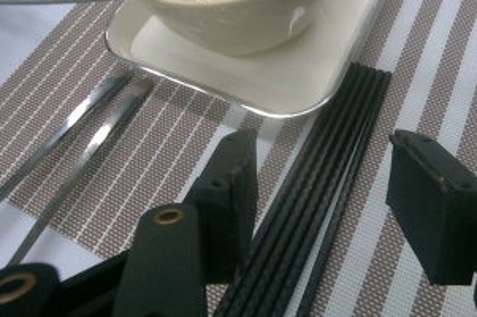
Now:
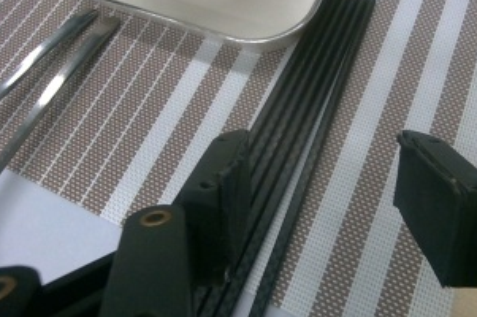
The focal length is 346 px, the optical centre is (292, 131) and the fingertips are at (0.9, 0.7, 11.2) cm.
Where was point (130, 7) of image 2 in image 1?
[163, 70]
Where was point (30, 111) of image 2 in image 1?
[74, 165]
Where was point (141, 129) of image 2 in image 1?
[171, 191]
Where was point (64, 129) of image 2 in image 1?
[99, 187]
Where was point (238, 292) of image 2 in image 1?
out of view
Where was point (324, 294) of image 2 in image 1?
out of view
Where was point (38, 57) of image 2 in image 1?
[80, 115]
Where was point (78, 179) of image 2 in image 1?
[111, 239]
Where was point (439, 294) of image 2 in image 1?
out of view
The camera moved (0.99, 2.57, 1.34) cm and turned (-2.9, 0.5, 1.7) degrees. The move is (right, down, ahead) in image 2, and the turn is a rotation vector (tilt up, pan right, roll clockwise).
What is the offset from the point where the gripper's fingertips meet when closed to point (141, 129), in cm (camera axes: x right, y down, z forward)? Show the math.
In image 1: (171, 191)
Lens distortion: small
Corrected for the turn = (171, 191) rotated by (2.9, -0.5, -1.7) degrees = (170, 177)
Shift in y = 177 − 129 = 48 px
Pixels from centre = 177 − 131 = 46 px
Depth = (focal length × move down − pixels from centre × move ahead) ÷ shift = (346 × 2.57 − 46 × 1.34) ÷ 48 = (889.22 − 61.64) ÷ 48 = 827.58 ÷ 48 = 17.2 cm
Right of the camera = (x − centre x) × depth ÷ focal length = (141 − 292) × 17.2 ÷ 346 = -7.5 cm
Down from the camera = (y − centre y) × depth ÷ focal length = (129 − 131) × 17.2 ÷ 346 = -0.1 cm
Offset = (right, down, depth) − fingertips = (-7.5, -0.1, 17.2) − (0.9, 0.7, 11.2) = (-8.4, -0.8, 6.0) cm
Between the fingers? no
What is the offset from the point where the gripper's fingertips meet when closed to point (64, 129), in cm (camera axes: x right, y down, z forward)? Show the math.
In image 1: (99, 187)
Lens distortion: small
Corrected for the turn = (99, 187) rotated by (2.9, -0.5, -1.7) degrees = (98, 175)
Shift in y = 175 − 129 = 46 px
Pixels from centre = 175 − 131 = 44 px
Depth = (focal length × move down − pixels from centre × move ahead) ÷ shift = (346 × 2.57 − 44 × 1.34) ÷ 46 = (889.22 − 58.96) ÷ 46 = 830.26 ÷ 46 = 18.0 cm
Right of the camera = (x − centre x) × depth ÷ focal length = (64 − 292) × 18.0 ÷ 346 = -11.9 cm
Down from the camera = (y − centre y) × depth ÷ focal length = (129 − 131) × 18.0 ÷ 346 = -0.1 cm
Offset = (right, down, depth) − fingertips = (-11.9, -0.1, 18.0) − (0.9, 0.7, 11.2) = (-12.8, -0.8, 6.8) cm
Between the fingers? no
